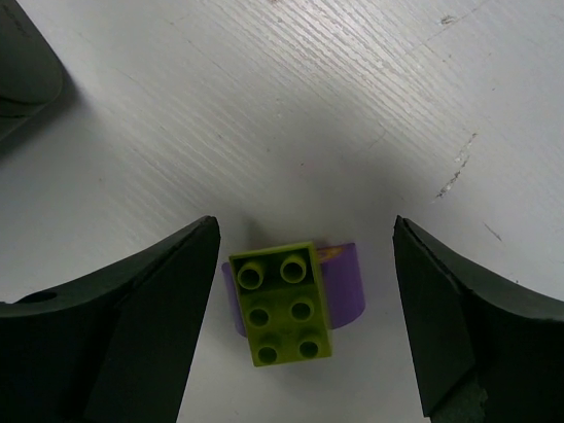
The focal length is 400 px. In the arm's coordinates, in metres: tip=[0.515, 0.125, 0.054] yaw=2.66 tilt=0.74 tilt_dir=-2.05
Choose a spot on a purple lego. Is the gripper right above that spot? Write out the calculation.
Purple lego: at (339, 260)
Spot straight below the gripper: (309, 206)
Offset right in the image ≈ 0.013 m
Offset up in the image ≈ -0.021 m
Image right, in the arm's axes = (cos(yaw), sin(yaw)) = (cos(2.66), sin(2.66)) = (-0.886, 0.463)
Image up, in the arm's axes = (-sin(yaw), cos(yaw)) = (-0.463, -0.886)
Move = offset right * image right + offset up * image up = 0.013 * (-0.886, 0.463) + (-0.021) * (-0.463, -0.886) = (-0.002, 0.025) m
Goal = tip + move = (0.515, 0.125) + (-0.002, 0.025) = (0.513, 0.150) m
Distance to move = sqrt((-0.002)^2 + 0.025^2) = 0.025 m
Lined up (within 0.02 m)? 0.025 >= 0.02, so no
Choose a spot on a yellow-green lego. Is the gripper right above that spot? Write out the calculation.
Yellow-green lego: at (279, 288)
Spot straight below the gripper: (309, 206)
Offset right in the image ≈ -0.009 m
Offset up in the image ≈ -0.023 m
Image right, in the arm's axes = (cos(yaw), sin(yaw)) = (cos(2.66), sin(2.66)) = (-0.886, 0.463)
Image up, in the arm's axes = (-sin(yaw), cos(yaw)) = (-0.463, -0.886)
Move = offset right * image right + offset up * image up = -0.009 * (-0.886, 0.463) + (-0.023) * (-0.463, -0.886) = (0.019, 0.016) m
Goal = tip + move = (0.515, 0.125) + (0.019, 0.016) = (0.534, 0.141) m
Distance to move = sqrt(0.019^2 + 0.016^2) = 0.025 m
Lined up (within 0.02 m)? 0.025 >= 0.02, so no
